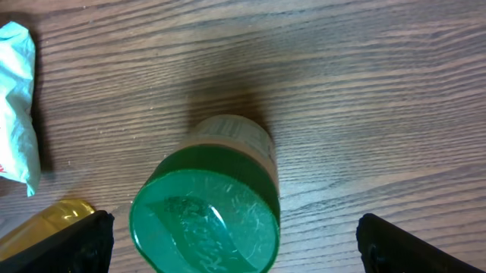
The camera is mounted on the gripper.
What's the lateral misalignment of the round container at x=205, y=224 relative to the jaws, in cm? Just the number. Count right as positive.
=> -1.4
